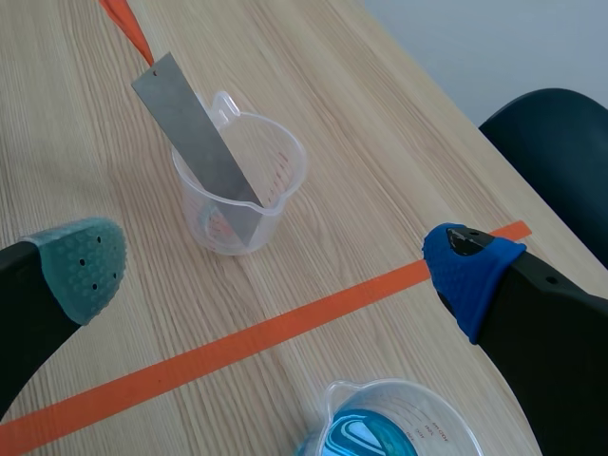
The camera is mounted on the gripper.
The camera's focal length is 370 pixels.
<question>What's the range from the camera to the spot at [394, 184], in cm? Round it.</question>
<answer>41 centimetres</answer>
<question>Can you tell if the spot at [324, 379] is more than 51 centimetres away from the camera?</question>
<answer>no</answer>
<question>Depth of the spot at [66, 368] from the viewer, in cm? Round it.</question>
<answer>24 centimetres</answer>
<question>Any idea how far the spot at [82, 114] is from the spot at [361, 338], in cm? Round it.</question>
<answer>33 centimetres</answer>
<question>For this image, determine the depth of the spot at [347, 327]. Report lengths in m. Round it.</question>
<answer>0.31 metres</answer>
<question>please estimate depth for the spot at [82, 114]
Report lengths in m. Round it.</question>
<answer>0.35 metres</answer>
